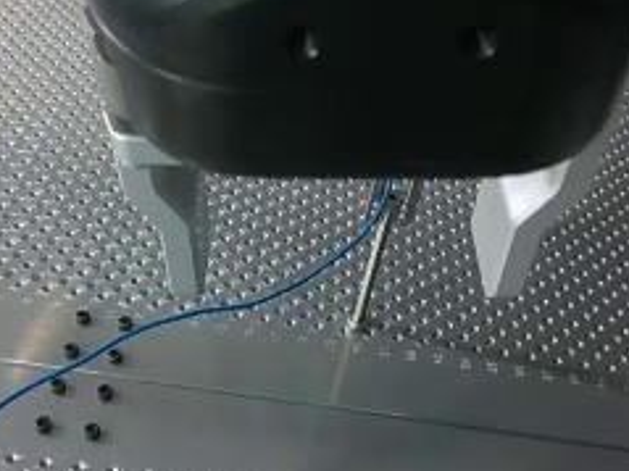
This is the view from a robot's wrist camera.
nearest pick (the spot at pixel (x=588, y=309), the spot at pixel (x=488, y=453)) = The spot at pixel (x=488, y=453)
measured depth of the post near (x=367, y=277) = 56.6 cm
the spot at pixel (x=169, y=343) depth from viewpoint = 55.7 cm
